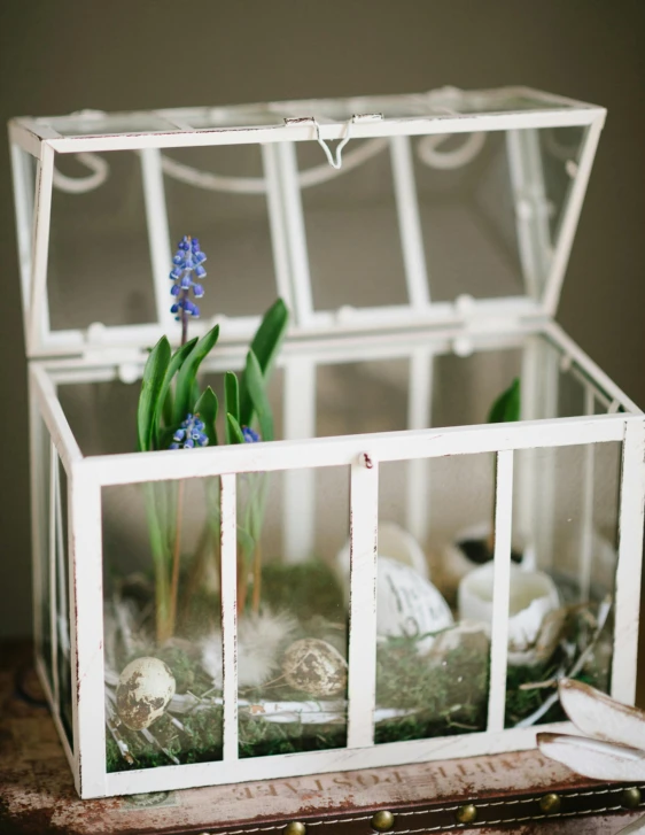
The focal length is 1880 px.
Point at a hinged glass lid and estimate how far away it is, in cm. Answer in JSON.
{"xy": [300, 213], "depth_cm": 107.3}
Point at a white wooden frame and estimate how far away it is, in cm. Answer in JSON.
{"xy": [362, 570], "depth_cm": 94.8}
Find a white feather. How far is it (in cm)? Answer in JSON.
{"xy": [251, 648], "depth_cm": 95.5}
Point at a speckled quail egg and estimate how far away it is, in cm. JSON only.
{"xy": [144, 692], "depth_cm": 93.9}
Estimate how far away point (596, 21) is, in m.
1.149
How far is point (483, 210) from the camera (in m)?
1.102
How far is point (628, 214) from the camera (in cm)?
119.3
